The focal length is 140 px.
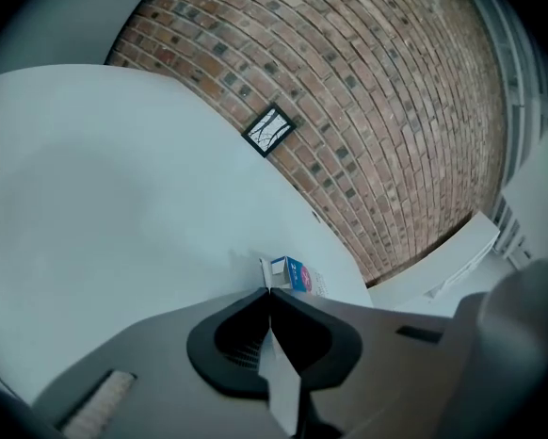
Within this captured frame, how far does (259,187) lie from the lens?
0.30 meters

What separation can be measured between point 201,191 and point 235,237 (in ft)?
0.23

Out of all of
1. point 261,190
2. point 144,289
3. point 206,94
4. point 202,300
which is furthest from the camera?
point 206,94

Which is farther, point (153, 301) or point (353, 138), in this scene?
point (353, 138)

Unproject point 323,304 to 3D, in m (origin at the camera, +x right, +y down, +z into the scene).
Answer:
(0.032, 0.054, 0.080)

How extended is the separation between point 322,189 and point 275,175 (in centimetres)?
24.1

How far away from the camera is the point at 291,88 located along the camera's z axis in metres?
0.36

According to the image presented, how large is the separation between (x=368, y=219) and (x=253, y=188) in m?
0.67

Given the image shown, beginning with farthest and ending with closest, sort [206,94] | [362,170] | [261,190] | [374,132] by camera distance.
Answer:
[362,170], [374,132], [206,94], [261,190]

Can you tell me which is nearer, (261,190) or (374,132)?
(261,190)

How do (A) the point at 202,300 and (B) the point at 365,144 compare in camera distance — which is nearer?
(A) the point at 202,300

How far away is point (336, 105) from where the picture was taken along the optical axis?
385 millimetres

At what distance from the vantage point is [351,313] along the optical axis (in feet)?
0.21

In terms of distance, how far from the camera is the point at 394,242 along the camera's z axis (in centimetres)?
79.3

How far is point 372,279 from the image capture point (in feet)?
3.51

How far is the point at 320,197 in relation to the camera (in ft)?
1.98

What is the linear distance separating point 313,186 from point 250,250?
0.48 metres

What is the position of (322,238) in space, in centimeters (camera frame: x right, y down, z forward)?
(16.0, 6.4, 45.5)

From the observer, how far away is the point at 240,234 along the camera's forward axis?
174 mm

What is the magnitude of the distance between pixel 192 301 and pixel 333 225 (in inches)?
28.00

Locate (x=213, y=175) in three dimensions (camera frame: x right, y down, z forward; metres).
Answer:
(-0.090, -0.066, 0.196)

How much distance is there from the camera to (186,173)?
0.15 metres

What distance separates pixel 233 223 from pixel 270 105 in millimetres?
427
